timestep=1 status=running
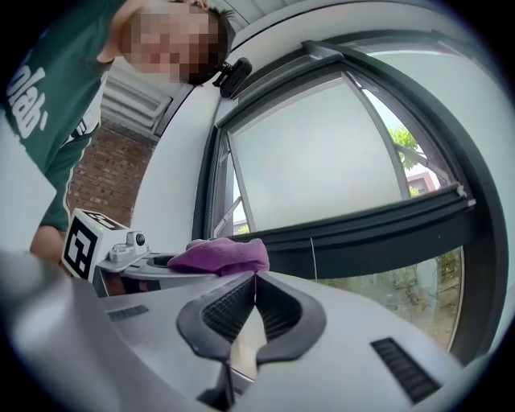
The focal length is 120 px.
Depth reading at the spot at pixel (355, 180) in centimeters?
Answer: Roughly 39cm from the viewpoint.
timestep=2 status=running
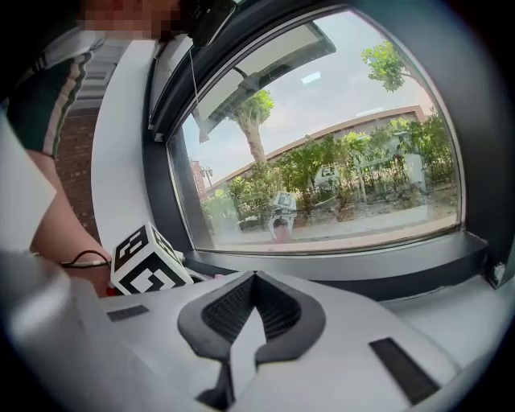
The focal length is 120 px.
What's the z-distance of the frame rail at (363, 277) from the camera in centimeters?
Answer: About 13cm from the camera.
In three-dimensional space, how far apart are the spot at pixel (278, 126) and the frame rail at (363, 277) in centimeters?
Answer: Somewhere around 32cm.
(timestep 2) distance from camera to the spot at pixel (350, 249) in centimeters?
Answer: That's 19cm.
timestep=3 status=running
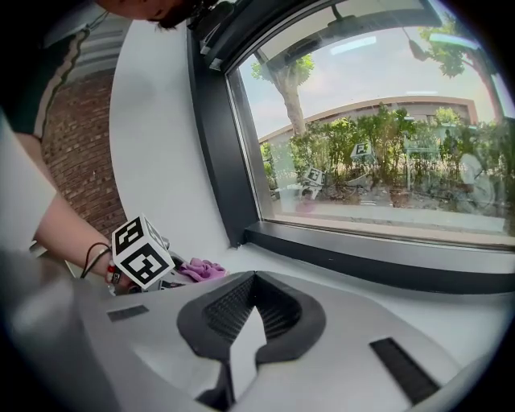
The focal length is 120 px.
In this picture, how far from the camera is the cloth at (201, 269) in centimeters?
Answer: Around 24cm.
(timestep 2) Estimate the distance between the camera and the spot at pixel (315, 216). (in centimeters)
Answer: The camera is 23cm from the spot at pixel (315, 216).
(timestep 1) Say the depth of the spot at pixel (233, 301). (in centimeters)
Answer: That's 7cm.
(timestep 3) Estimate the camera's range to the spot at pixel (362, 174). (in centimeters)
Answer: 20cm.
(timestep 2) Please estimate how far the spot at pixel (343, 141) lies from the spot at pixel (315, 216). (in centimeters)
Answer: The distance is about 15cm.
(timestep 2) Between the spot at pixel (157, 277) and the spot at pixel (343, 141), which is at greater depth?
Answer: The spot at pixel (343, 141) is the farther one.
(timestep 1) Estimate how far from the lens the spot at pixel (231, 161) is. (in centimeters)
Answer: I'd estimate 73cm.
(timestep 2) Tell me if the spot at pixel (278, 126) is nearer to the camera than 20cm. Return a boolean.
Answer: false
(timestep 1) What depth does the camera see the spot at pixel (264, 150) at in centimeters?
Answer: 63cm.
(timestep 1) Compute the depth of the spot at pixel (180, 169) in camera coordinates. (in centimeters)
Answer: Estimated at 50cm.
